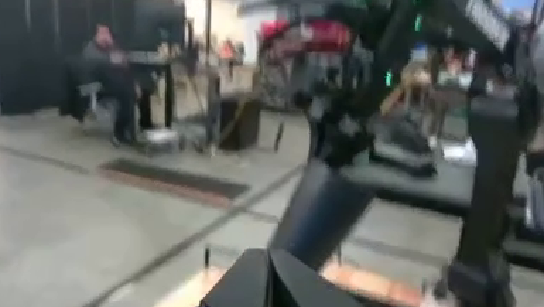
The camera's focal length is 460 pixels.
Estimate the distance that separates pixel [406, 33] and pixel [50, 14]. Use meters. roughly 5.617 meters
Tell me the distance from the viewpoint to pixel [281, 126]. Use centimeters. That's 540.5 centimeters.
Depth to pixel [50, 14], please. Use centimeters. The depth is 515.4 centimeters.
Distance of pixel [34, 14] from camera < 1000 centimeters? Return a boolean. true
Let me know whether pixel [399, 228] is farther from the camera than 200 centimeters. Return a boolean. true
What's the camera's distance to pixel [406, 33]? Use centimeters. About 44.9 centimeters from the camera.
